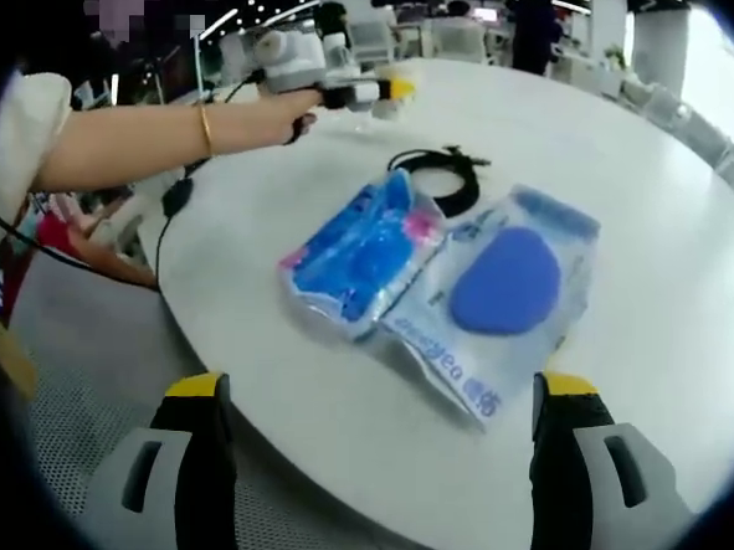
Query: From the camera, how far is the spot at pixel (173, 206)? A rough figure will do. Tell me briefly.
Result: 361mm, roughly.
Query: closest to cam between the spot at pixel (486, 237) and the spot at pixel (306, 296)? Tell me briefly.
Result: The spot at pixel (306, 296) sits closer.
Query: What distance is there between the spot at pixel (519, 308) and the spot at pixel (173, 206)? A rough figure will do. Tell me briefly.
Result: The distance is about 512mm.
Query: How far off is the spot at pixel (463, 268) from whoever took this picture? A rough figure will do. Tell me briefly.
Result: 203mm, roughly.
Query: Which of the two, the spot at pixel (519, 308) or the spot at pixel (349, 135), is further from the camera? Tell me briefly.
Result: The spot at pixel (349, 135) is further.
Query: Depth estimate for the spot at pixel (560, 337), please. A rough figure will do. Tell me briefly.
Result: Around 144mm.
